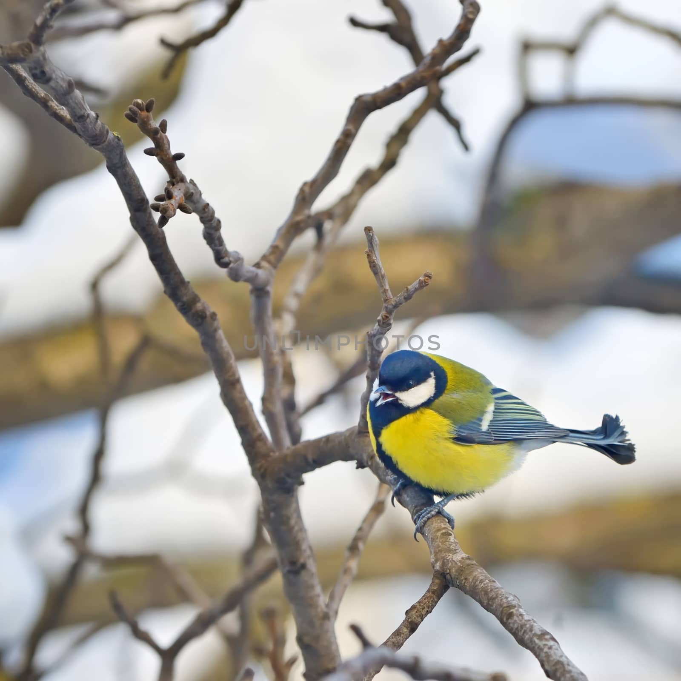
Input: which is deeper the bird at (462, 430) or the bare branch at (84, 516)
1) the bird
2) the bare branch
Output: 2
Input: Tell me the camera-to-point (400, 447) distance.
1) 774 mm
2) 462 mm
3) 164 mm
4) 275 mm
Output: 2
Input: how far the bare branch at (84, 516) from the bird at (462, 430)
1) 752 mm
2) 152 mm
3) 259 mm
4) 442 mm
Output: 3
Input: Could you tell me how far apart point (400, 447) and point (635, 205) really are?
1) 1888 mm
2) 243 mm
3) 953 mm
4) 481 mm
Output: 4
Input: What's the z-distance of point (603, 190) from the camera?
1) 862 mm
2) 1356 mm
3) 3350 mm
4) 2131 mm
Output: 1
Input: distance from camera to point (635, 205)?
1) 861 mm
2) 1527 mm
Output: 1
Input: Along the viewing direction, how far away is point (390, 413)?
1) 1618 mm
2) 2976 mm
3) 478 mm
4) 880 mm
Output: 3
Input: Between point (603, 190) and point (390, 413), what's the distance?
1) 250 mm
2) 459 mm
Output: 2
